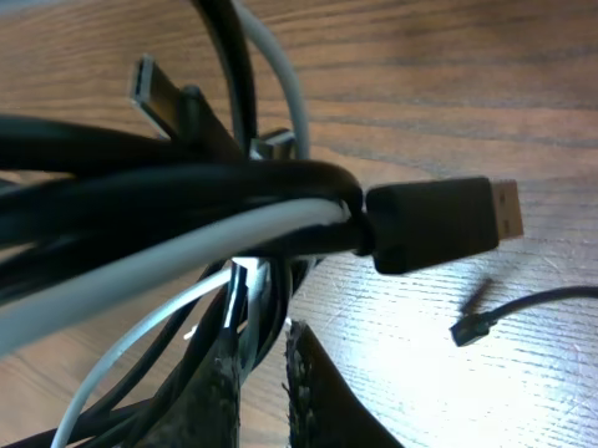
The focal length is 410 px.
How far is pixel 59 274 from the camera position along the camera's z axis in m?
0.068

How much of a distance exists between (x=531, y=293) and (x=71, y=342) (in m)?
0.425

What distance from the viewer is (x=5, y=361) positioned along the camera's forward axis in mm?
517

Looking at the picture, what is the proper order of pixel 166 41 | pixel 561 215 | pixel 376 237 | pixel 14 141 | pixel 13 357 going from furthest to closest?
pixel 13 357 → pixel 166 41 → pixel 561 215 → pixel 376 237 → pixel 14 141

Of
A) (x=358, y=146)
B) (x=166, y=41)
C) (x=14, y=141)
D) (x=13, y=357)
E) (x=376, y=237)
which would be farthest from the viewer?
(x=13, y=357)

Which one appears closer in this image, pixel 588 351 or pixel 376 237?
pixel 376 237

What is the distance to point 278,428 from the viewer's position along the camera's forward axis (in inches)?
11.68

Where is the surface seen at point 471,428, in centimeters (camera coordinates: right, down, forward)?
(9.2, 11.0, 22.8)

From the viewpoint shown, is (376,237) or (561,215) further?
(561,215)

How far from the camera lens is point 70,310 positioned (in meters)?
0.064

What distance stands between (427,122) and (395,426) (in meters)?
0.177

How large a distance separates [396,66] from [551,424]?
18.9 centimetres

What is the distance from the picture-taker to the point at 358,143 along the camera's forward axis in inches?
8.64

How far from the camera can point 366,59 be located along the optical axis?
0.679 ft

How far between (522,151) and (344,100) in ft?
0.283

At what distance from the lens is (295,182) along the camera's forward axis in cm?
9.0

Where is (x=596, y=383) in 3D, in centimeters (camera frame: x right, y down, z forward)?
(13.2, 7.2, 19.6)

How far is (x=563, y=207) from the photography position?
185mm

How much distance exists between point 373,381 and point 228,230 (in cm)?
20.2

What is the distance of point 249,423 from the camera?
30.9 cm

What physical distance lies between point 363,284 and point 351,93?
10.5 cm

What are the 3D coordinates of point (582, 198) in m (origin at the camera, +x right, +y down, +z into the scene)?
(0.118, -0.011, 0.181)
